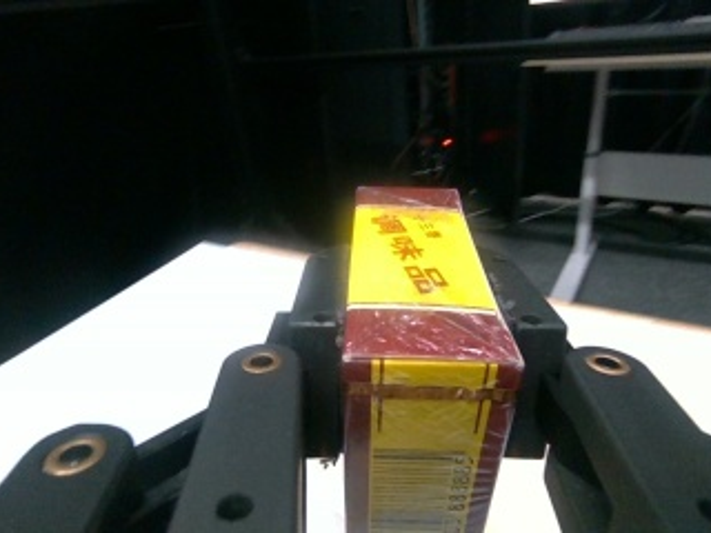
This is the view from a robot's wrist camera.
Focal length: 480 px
d(the surface at [16, 238], the surface at [565, 212]) (centimeters) = 202
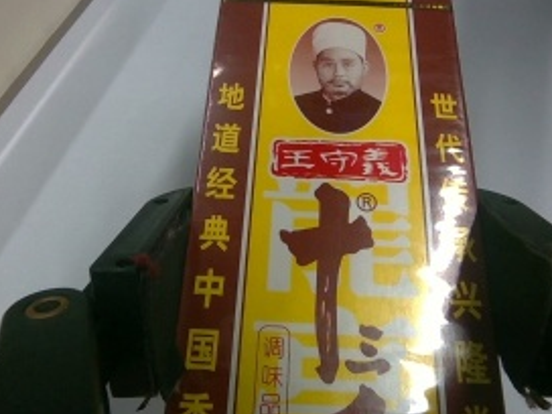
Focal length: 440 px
d(the surface at [384, 169], the surface at [108, 37]) (centimeters) = 15
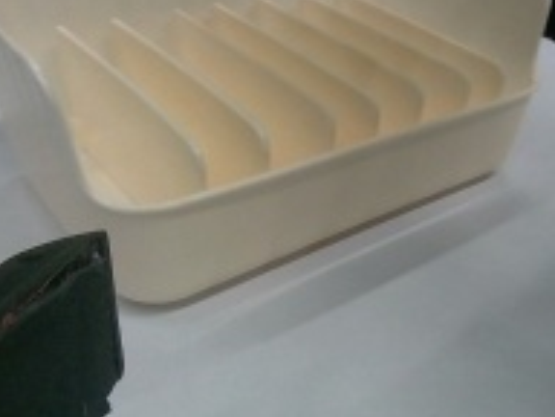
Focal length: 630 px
d(the surface at [339, 305], the surface at [267, 123]) (centimeters) = 8
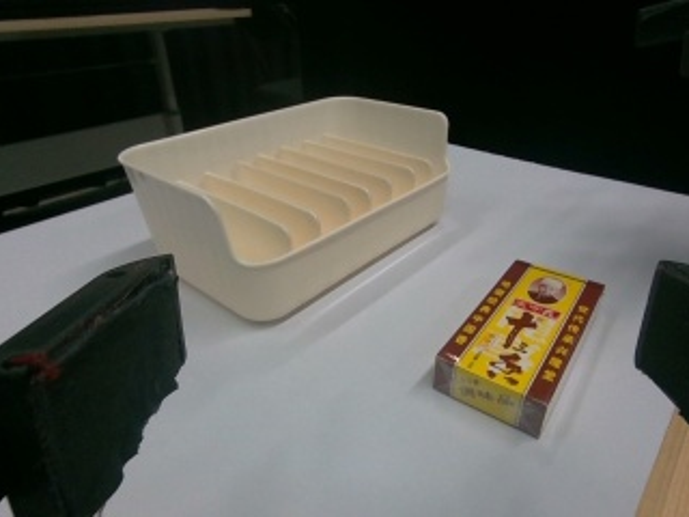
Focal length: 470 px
d(the surface at [528, 214], the surface at [67, 33]) (centimeters) = 111
